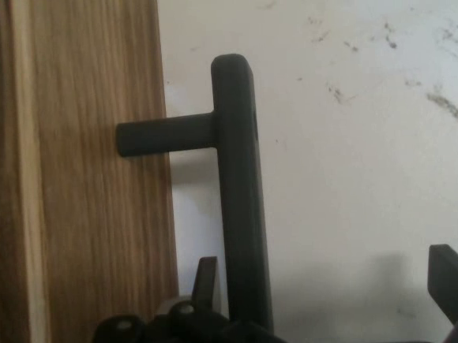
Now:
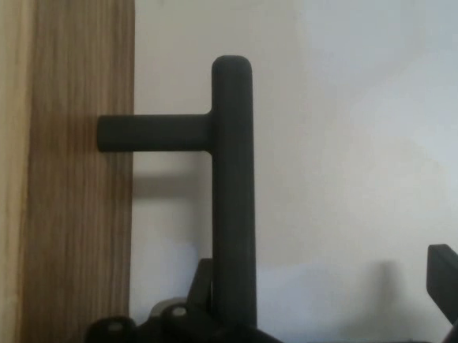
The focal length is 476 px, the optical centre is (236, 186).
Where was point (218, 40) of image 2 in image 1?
out of view
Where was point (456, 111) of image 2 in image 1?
out of view
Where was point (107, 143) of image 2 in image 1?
moved
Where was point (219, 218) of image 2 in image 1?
moved
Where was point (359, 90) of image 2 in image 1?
out of view
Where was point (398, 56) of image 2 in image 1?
out of view
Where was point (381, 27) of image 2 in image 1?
out of view
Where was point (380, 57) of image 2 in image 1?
out of view
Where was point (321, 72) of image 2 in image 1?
out of view
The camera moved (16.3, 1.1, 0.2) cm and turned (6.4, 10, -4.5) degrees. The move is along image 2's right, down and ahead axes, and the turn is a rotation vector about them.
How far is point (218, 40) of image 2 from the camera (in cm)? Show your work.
Same point in image 1: out of view, so can't triangulate
Depth ≈ 24.9 cm
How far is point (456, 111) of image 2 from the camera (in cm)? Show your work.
Same point in image 1: out of view, so can't triangulate
Depth ≈ 23.9 cm
